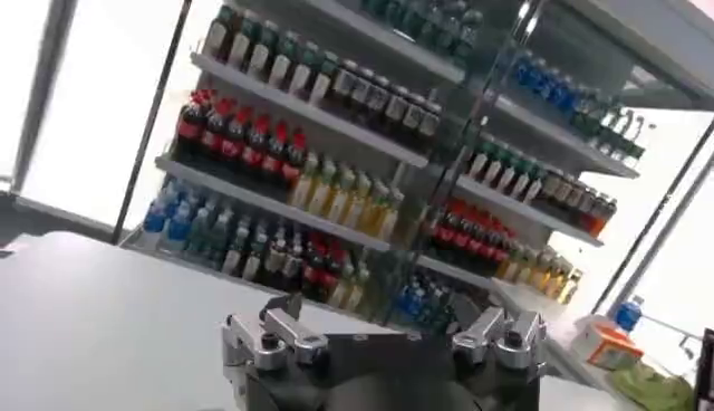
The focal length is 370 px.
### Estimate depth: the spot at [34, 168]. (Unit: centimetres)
About 170.0 centimetres

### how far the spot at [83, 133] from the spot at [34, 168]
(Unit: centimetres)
About 27.7 centimetres

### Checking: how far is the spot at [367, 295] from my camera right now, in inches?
About 59.2 inches

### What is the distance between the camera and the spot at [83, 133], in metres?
About 1.703 metres

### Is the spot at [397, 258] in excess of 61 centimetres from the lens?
Yes

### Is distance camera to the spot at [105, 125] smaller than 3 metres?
Yes

